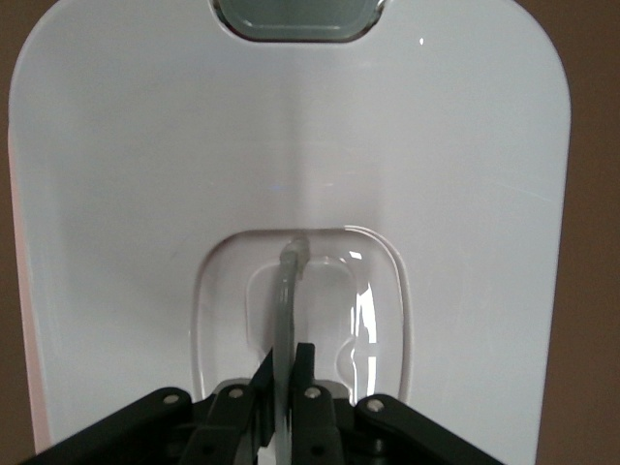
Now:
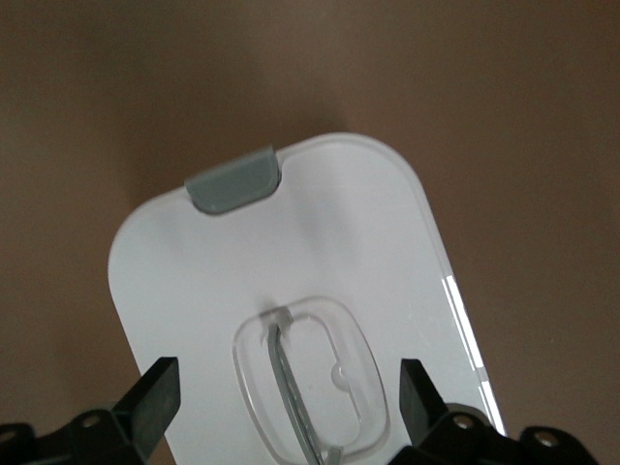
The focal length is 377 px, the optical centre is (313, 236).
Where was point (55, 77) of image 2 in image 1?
out of view
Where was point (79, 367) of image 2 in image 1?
out of view
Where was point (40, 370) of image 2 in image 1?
out of view
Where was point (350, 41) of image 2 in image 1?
out of view
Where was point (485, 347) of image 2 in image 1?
hidden
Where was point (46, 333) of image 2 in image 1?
out of view
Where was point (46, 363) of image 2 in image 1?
out of view
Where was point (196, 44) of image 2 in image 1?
out of view
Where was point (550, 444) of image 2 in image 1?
on the gripper
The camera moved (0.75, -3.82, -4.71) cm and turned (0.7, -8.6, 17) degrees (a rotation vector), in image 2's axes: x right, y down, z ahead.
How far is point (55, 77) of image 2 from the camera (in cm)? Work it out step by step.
Match in image 1: out of view, so can't triangulate
Estimated depth ≈ 40.6 cm
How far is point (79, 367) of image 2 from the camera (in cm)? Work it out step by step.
Match in image 1: out of view, so can't triangulate
Estimated depth ≈ 42.8 cm
